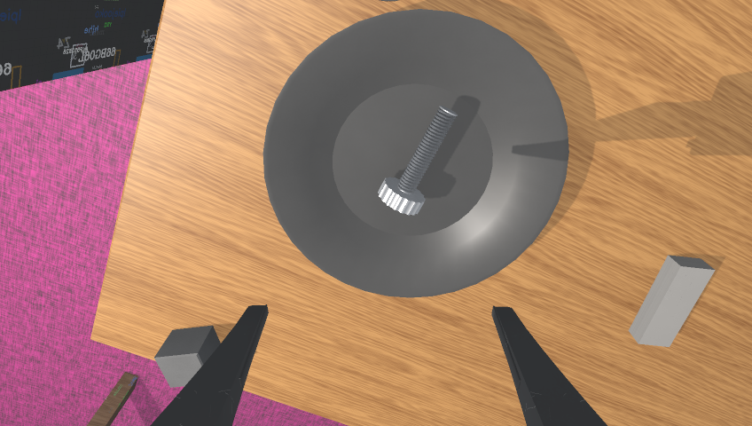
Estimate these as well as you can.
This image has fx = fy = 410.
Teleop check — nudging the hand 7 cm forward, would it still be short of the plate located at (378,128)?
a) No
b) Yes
b)
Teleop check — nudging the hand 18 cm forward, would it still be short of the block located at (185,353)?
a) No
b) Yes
a)
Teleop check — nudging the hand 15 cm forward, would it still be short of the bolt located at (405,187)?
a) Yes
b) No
b)
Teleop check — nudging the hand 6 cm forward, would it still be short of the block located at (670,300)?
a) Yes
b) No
a)
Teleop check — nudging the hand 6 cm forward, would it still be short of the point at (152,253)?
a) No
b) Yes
b)
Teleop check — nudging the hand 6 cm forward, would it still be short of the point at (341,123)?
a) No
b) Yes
b)
